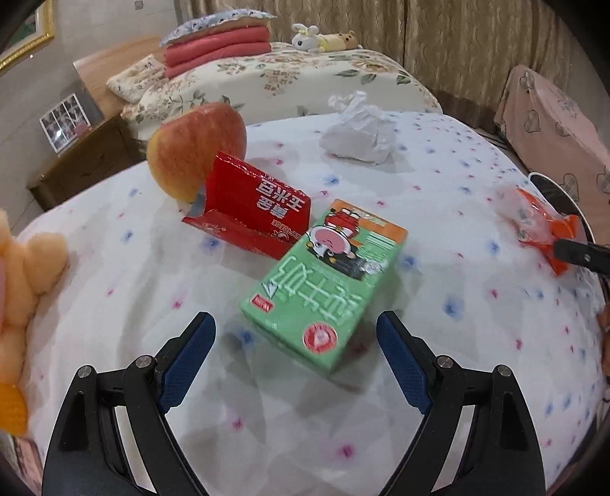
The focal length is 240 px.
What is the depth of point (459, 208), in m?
0.166
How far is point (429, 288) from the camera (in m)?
0.127
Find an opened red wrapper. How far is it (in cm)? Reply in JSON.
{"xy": [251, 213], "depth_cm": 12.4}
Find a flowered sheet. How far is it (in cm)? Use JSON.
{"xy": [439, 213], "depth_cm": 16.4}
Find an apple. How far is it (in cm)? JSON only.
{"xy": [196, 150], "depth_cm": 14.8}
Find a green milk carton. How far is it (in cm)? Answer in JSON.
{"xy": [324, 282], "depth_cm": 10.5}
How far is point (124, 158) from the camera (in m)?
0.875
